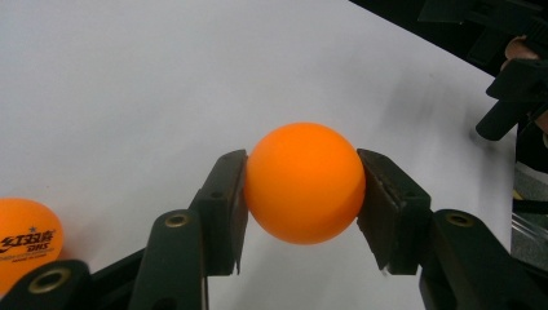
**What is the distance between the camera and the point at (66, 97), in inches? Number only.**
7.9

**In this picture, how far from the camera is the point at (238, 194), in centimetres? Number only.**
8.1

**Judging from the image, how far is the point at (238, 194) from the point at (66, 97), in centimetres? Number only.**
19.0

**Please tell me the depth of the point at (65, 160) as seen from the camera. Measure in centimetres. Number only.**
17.2

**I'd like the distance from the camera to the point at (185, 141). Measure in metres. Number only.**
0.202

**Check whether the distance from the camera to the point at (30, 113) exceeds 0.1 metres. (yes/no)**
yes

